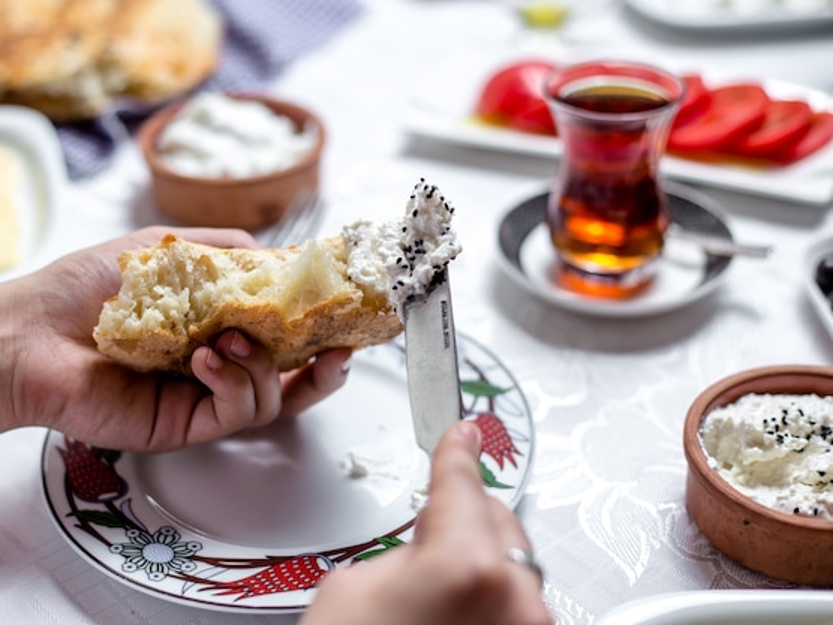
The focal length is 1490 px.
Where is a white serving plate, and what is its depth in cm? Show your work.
Pixel: (280, 492)
Edges: (78, 550), (532, 420)
Apparent size = √((532 − 78)² + (550 − 420)²) = 472 px
Actual size ≈ 19.3 cm
Depth = focal length × actual size / apparent size = 1490 × 19.3 / 472 = 60.9 cm
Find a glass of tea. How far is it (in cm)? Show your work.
Pixel: (609, 173)
Edges: (603, 296), (615, 62)
Apparent size = √((615 − 603)² + (296 − 62)²) = 234 px
Actual size ≈ 11.5 cm
Depth = focal length × actual size / apparent size = 1490 × 11.5 / 234 = 73.2 cm
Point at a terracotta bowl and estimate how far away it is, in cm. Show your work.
Pixel: (232, 191)
Edges: (153, 185), (318, 171)
Apparent size = √((318 − 153)² + (185 − 171)²) = 166 px
Actual size ≈ 9.0 cm
Depth = focal length × actual size / apparent size = 1490 × 9.0 / 166 = 80.8 cm
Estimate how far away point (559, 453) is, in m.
0.647
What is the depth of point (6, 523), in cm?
61.7
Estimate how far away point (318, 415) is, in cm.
65.8
